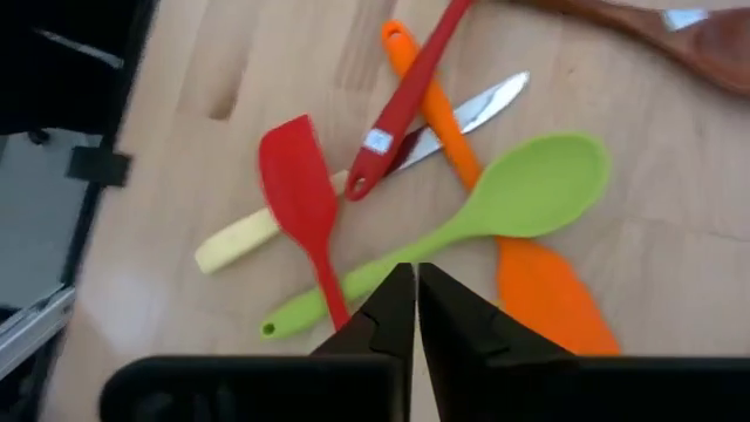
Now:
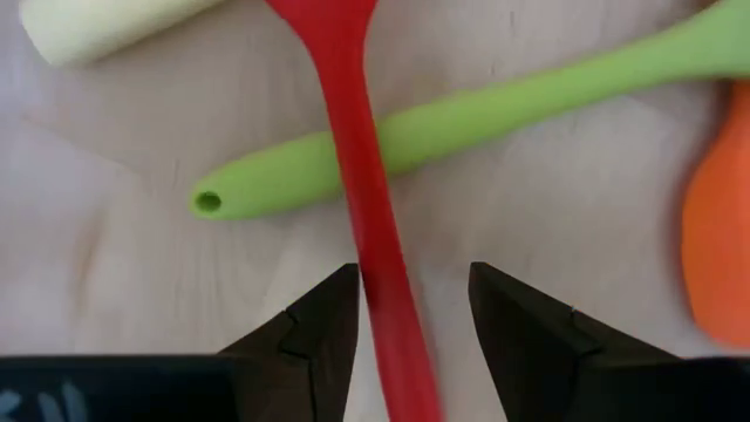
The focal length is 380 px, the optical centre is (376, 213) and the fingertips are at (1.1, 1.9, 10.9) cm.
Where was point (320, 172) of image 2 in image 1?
[318, 306]
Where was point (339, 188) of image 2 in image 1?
[326, 311]
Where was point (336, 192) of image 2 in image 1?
[326, 314]
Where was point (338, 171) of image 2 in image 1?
[325, 303]
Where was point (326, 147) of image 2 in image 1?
[319, 292]
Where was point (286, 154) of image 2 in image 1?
[303, 299]
